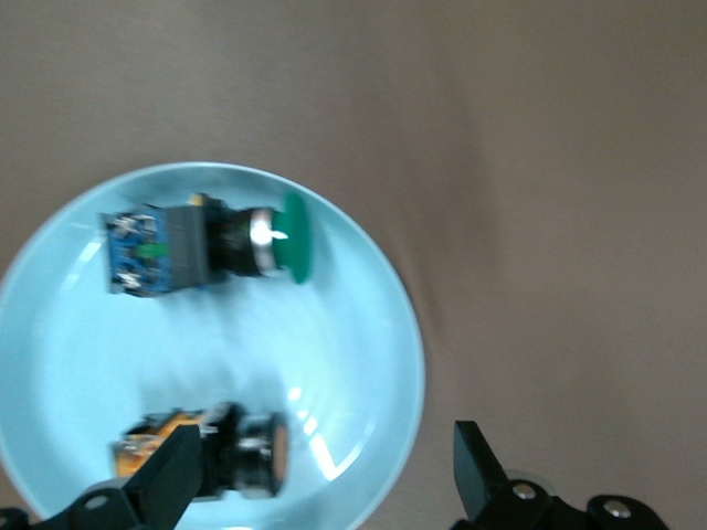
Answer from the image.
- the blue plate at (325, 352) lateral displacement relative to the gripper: left by 0.4 cm
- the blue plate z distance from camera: 20.0 cm
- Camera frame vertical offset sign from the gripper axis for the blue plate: up
